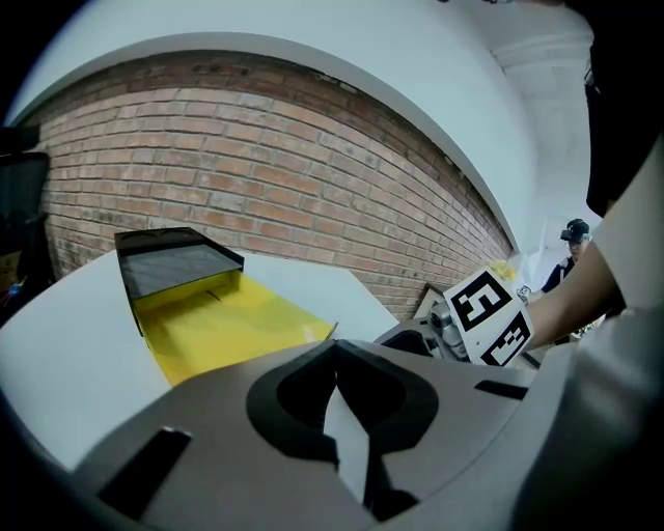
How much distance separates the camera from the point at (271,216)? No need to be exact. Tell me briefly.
Its depth is about 502 mm.
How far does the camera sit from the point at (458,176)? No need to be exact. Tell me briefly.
694 mm.
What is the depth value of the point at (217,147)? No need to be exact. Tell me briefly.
360 mm from the camera.
